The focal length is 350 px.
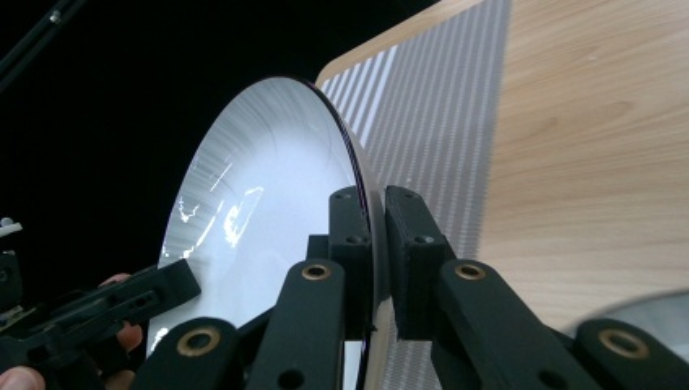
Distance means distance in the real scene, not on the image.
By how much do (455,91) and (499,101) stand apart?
5.5 centimetres

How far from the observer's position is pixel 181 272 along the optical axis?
0.662 feet

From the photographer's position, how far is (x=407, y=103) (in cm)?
38.9

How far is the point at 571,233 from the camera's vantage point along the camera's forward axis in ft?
0.683

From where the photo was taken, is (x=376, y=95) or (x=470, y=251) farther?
(x=376, y=95)

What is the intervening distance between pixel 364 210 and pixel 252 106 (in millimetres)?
112

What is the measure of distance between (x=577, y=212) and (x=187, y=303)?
24.0 centimetres

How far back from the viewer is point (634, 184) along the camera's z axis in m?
0.198

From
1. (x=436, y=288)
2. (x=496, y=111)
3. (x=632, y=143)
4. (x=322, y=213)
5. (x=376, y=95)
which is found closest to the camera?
(x=436, y=288)

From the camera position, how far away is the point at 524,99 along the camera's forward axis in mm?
282

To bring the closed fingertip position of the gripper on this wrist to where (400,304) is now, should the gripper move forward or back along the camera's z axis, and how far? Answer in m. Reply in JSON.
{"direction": "back", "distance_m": 0.034}

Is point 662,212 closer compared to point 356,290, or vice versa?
point 356,290

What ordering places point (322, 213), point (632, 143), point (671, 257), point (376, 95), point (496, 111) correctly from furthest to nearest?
point (376, 95), point (496, 111), point (632, 143), point (671, 257), point (322, 213)

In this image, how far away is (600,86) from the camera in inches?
9.54

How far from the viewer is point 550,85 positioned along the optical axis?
10.73 inches

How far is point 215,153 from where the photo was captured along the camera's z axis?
201 millimetres

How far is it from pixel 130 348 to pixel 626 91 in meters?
0.358

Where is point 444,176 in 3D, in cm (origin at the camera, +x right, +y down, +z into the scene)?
(8.5, -1.5, 29.8)

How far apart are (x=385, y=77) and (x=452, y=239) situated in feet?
0.868

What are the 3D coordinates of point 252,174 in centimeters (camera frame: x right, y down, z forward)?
(-4.9, -1.1, 18.9)

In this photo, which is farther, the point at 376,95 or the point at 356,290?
the point at 376,95

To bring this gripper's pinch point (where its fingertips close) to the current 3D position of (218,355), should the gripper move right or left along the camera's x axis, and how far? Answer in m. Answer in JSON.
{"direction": "left", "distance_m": 0.027}

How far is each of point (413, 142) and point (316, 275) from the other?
11.61 inches

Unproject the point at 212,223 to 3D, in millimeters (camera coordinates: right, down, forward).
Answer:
(-78, 17, 208)

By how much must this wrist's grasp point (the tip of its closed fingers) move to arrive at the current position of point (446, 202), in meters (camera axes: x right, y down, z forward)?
(0.073, 0.000, 0.171)

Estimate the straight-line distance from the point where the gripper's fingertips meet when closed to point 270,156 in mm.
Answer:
85

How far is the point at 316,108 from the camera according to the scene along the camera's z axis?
0.145 m
